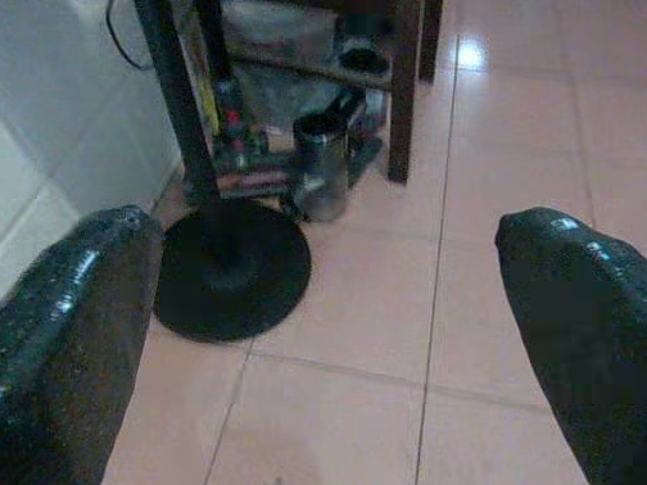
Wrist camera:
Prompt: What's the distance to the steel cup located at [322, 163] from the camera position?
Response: 0.888 m

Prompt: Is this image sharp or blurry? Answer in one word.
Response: Blurry

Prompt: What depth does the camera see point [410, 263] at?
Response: 0.931 m

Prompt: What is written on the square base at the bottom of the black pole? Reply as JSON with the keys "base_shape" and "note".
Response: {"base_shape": "round", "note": "The base of the black pole is round, not square, and no writing can be seen on it."}

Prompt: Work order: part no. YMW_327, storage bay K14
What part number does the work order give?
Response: Part no. YMW_327

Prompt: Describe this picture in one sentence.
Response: Two dark gripper fingers point over a pinkish tiled floor towards a black pole on a flat base, with a shiny metal container and some clutter beside dark furniture legs near a pale tiled wall.

